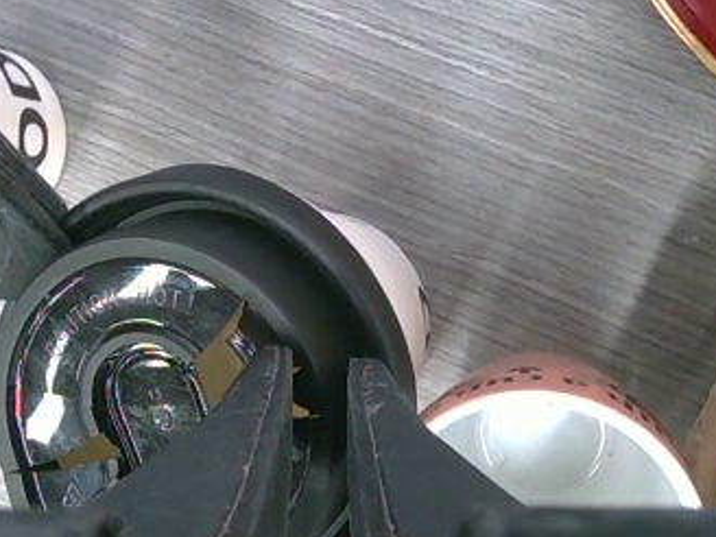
real distance the spot at pixel (531, 459) to the spot at pixel (166, 73)	16 cm
real distance the spot at pixel (206, 134) to the spot at pixel (597, 210)	12 cm
real distance the spot at pixel (160, 153) to the spot at pixel (7, 415)	14 cm
